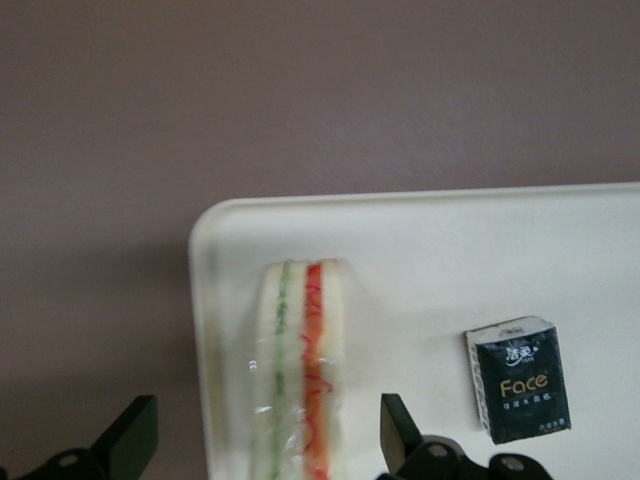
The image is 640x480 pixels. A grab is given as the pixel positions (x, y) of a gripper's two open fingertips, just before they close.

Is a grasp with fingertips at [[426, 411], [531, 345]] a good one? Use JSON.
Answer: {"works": false, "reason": "finger_hits_object"}

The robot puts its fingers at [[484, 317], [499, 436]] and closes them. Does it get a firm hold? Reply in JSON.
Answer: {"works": true}

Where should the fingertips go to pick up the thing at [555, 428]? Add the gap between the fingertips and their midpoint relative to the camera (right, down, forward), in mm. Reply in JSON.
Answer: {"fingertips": [[455, 402], [566, 369]], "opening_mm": 83, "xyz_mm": [134, 100, 274]}

